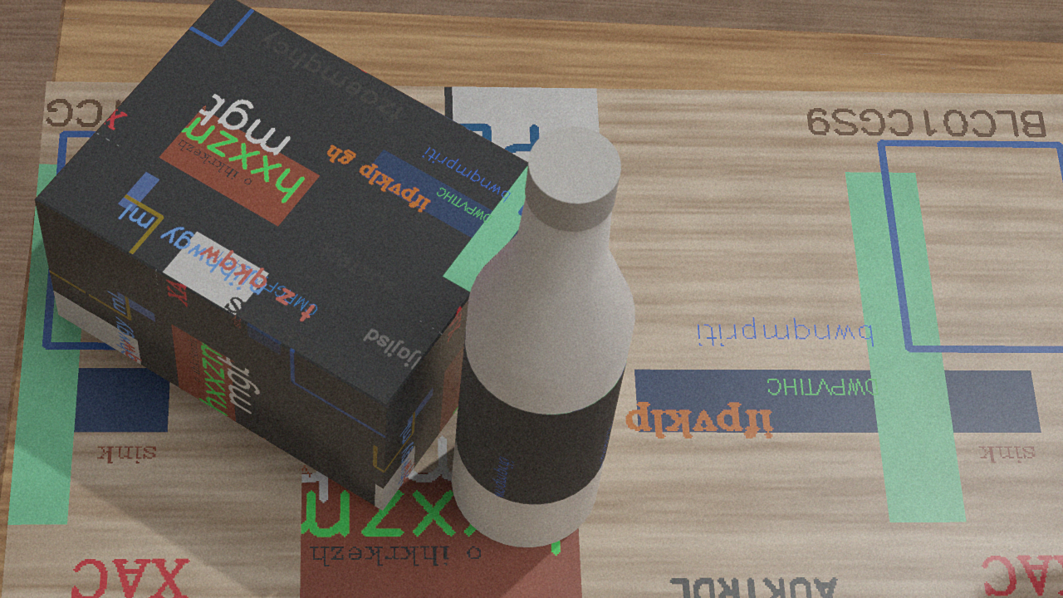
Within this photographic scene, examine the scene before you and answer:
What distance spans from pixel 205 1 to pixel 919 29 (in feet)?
2.131

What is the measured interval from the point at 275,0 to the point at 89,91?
3.467ft

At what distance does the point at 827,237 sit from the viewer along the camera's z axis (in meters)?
1.009

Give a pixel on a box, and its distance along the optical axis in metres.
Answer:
[285,243], 0.881 metres

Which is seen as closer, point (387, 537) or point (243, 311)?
point (243, 311)

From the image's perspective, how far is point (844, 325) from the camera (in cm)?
98.7

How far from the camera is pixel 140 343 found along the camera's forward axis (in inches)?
36.77

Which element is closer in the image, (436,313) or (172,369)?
(436,313)

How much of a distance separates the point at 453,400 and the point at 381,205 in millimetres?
94

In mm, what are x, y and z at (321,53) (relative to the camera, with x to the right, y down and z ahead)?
(-85, -99, 929)

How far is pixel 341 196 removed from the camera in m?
0.894

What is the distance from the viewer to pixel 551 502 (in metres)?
0.889

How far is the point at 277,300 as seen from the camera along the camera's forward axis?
2.849 feet

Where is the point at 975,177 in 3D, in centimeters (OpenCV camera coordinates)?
(20.0, -5.5, 103.1)

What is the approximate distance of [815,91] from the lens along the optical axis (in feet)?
3.442

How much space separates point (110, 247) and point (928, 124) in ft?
1.263

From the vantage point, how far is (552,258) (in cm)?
76.2
